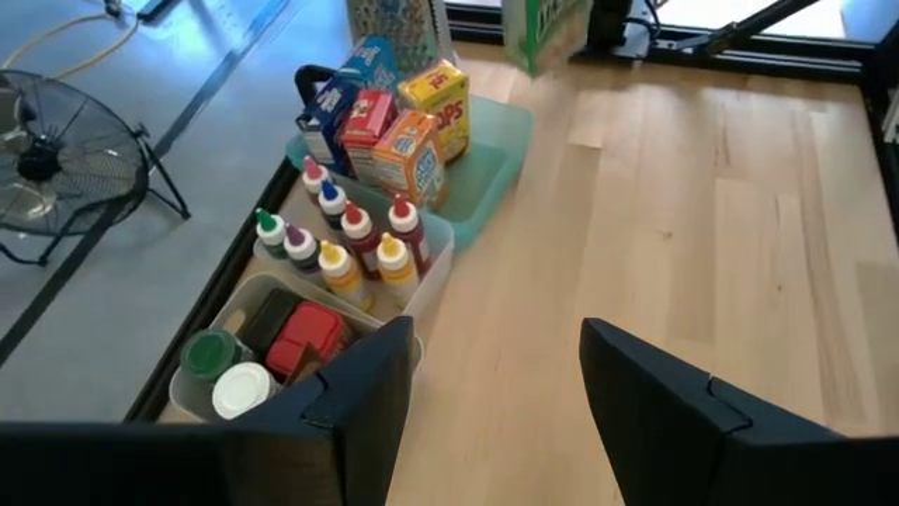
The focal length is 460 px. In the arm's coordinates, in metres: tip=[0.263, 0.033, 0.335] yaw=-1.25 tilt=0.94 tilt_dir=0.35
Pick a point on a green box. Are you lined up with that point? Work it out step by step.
Green box: pixel (544, 23)
Where the gripper would land if lowered vertically: (484, 499)
Offset right in the picture ≈ 0.066 m
Offset up in the picture ≈ 0.350 m
Picture right, in the arm's axes = (cos(yaw), sin(yaw)) = (cos(-1.25), sin(-1.25)) = (0.315, -0.949)
Picture up, in the arm's axes = (-sin(yaw), cos(yaw)) = (0.949, 0.315)
Move = offset right × picture right + offset up × picture up = 0.066 × (0.315, -0.949) + 0.350 × (0.949, 0.315) = (0.353, 0.048) m
Goal = tip + move = (0.263, 0.033) + (0.353, 0.048) = (0.616, 0.081) m
Length of the move = √(0.353² + 0.048²) = 0.356 m
Lined up (within 0.02 m)? 0.356 ≥ 0.02, so no
